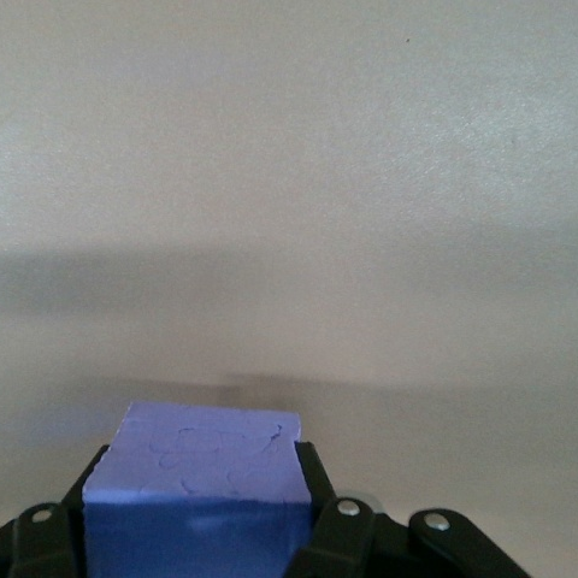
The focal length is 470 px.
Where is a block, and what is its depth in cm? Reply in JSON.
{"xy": [196, 490], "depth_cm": 11.5}
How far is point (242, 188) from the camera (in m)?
0.207
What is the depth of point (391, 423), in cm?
22.0
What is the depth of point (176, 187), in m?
0.209
